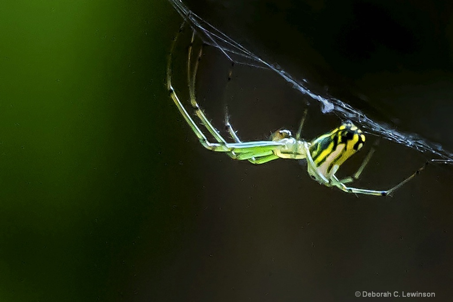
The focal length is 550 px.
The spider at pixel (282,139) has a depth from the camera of 0.04 m.
